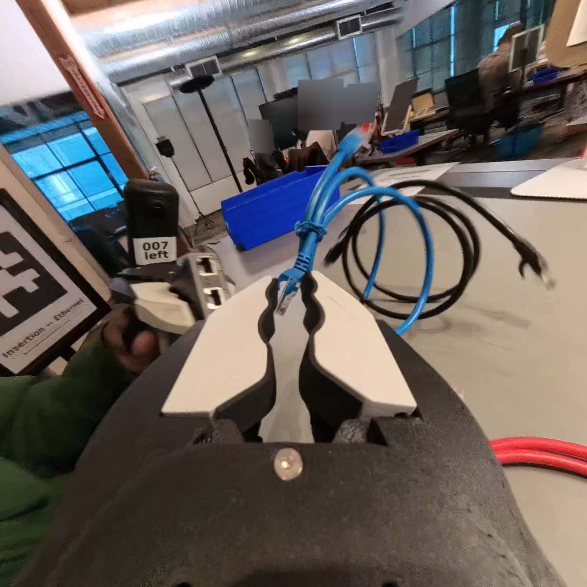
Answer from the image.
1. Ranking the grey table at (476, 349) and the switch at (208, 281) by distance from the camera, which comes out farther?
grey table
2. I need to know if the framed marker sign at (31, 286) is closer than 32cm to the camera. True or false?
false
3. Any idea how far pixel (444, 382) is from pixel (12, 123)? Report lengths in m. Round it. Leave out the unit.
5.56
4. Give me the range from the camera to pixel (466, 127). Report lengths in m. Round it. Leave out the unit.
3.26
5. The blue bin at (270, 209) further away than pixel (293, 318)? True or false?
true
